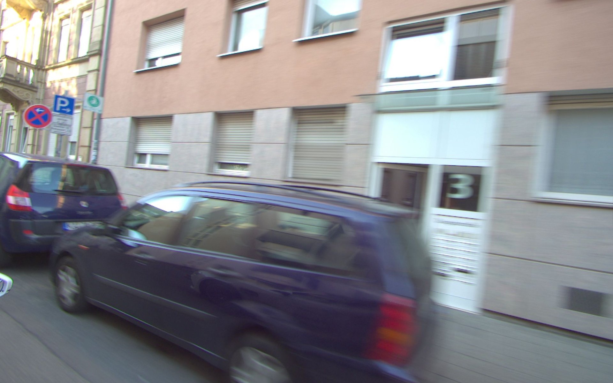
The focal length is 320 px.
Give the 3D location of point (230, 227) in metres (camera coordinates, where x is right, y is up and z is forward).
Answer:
(-0.71, -0.24, 2.89)

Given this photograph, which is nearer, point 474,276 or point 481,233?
point 481,233

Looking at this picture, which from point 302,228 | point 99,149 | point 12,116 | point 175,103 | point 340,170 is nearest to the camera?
point 302,228

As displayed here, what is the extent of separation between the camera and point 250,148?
23.4 ft

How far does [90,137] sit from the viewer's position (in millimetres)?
10398

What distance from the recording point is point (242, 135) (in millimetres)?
7308

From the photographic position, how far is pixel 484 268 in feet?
15.0

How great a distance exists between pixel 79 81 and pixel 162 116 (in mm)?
5433

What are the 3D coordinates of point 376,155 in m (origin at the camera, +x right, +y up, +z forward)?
(1.19, 0.74, 5.45)

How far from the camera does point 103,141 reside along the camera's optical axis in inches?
395

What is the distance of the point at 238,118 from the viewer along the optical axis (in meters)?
7.41

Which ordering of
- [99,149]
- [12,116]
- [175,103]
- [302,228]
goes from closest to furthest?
1. [302,228]
2. [175,103]
3. [99,149]
4. [12,116]

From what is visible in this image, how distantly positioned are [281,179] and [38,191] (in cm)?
380

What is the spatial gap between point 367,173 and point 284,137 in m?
1.93

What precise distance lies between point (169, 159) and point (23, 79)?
29.1 feet

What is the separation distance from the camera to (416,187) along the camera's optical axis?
30.0 ft

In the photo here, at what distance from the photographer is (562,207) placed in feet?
13.5

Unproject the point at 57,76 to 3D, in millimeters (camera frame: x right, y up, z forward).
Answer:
(-9745, 4633, 12288)

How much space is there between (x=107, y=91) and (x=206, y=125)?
497cm

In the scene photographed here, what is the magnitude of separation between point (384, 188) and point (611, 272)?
3.64 metres

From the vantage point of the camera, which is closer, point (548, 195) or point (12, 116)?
point (548, 195)

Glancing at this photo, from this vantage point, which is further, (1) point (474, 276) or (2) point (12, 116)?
(2) point (12, 116)

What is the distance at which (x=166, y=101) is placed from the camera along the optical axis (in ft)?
27.8
